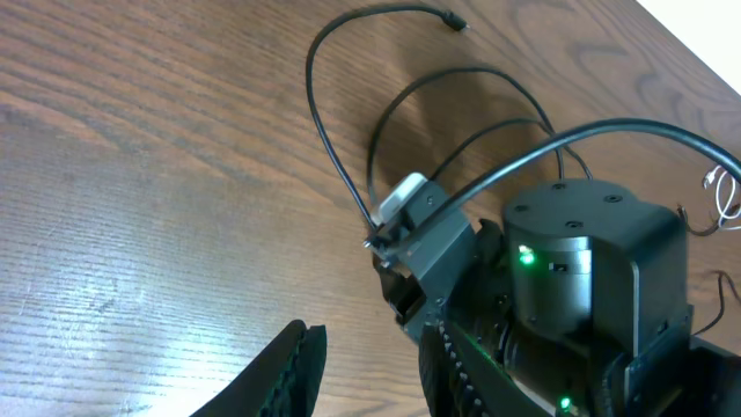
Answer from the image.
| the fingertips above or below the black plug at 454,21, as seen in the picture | below |
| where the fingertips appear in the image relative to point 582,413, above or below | above |
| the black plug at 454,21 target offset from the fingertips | 0.077 metres to the right / 0.076 metres up / 0.329 metres forward |
